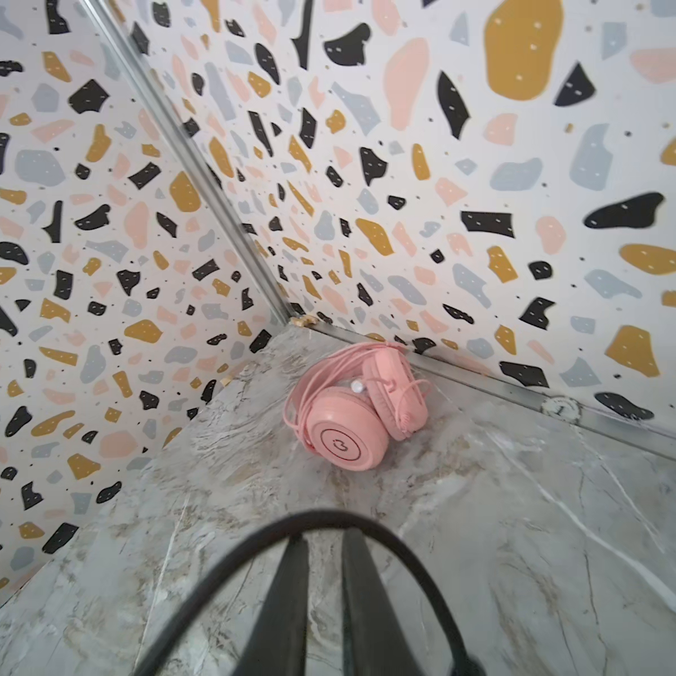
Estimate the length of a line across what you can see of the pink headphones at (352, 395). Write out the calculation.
Physical span ≈ 12.1 cm
Opposite edges: (323, 360), (388, 438)
Span in pixels = √((388 − 323)² + (438 − 360)²) = 102 px
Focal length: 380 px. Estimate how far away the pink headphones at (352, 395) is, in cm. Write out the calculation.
Distance from the camera = focal length × physical span / span in pixels = 380 × 12.1 / 102 = 45.1 cm
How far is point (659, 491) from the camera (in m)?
0.32
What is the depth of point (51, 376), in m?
0.64
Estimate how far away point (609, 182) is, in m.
0.27
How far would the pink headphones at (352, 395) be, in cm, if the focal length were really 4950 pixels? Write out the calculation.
Distance from the camera = focal length × physical span / span in pixels = 4950 × 12.1 / 102 = 587.2 cm
